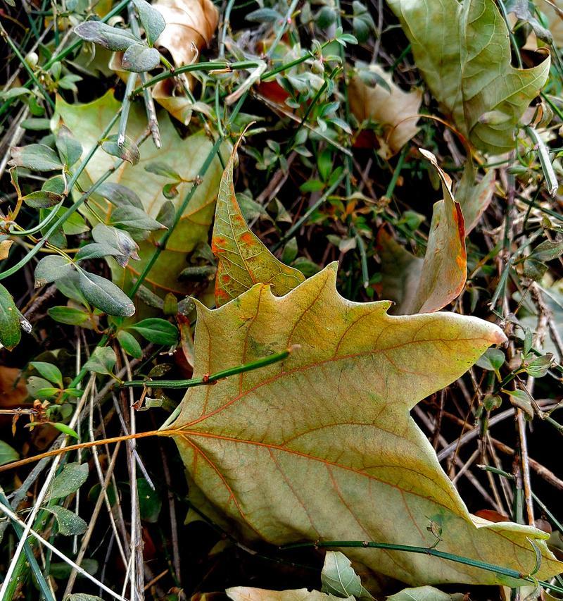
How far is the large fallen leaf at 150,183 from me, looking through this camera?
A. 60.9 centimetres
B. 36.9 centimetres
B. 36.9 centimetres
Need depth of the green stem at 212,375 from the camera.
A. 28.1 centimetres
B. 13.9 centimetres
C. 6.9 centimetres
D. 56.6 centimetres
A. 28.1 centimetres
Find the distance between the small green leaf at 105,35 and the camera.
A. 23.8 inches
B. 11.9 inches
B. 11.9 inches
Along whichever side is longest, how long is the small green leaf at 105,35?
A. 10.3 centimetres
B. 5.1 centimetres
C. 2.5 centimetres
C. 2.5 centimetres
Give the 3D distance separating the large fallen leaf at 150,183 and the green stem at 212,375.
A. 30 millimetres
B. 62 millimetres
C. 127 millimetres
C. 127 millimetres
